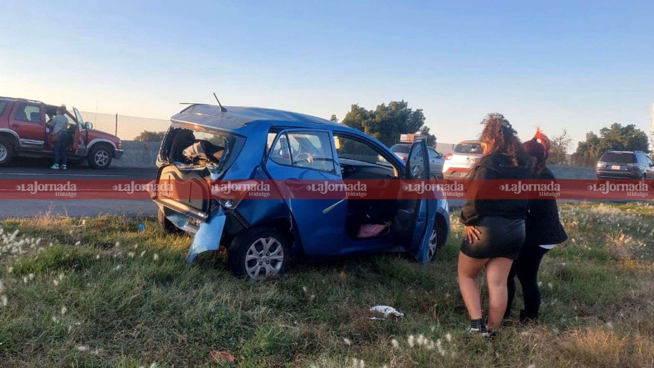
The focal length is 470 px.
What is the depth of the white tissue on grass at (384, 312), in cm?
394.5
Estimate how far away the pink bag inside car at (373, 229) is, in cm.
538.3
